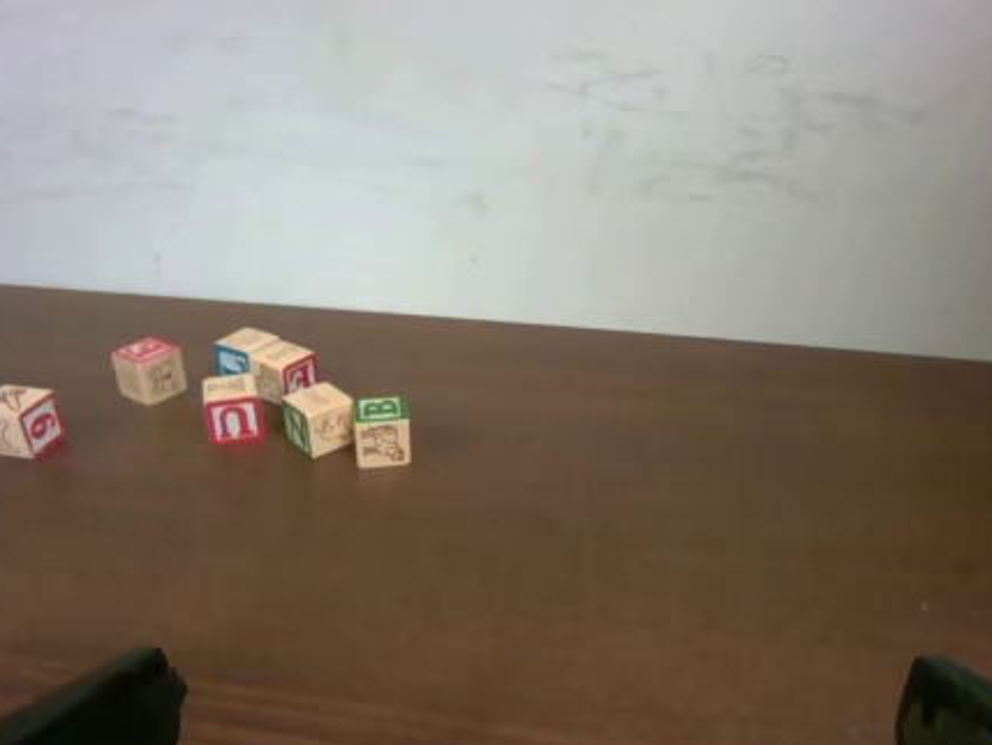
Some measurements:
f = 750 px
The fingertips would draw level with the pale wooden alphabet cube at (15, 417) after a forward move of 0.294 m.
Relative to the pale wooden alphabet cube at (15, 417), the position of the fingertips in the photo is lower.
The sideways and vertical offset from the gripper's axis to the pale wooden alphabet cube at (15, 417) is 0.285 m left and 0.099 m down.
